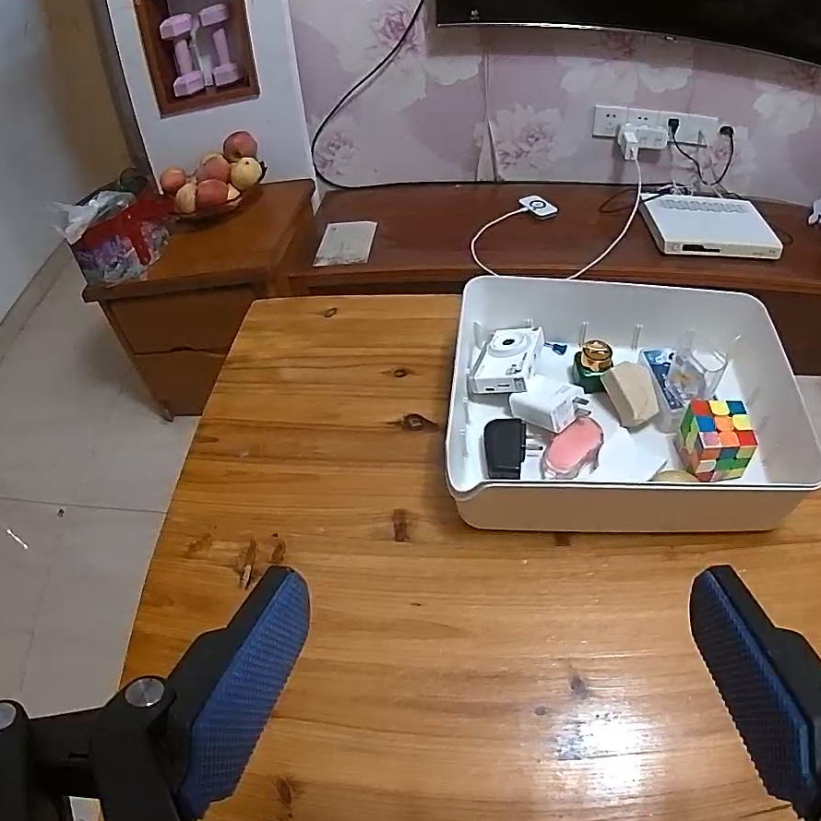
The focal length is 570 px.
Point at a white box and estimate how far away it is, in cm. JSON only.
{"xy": [710, 224], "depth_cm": 121.8}
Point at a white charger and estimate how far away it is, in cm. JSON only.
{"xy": [545, 405], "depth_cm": 49.3}
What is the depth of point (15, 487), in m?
1.20
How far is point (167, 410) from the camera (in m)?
1.32
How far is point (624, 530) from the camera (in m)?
0.45
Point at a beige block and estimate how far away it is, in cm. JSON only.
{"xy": [632, 393], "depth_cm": 51.2}
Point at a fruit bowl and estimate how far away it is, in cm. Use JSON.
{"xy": [211, 180], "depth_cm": 103.5}
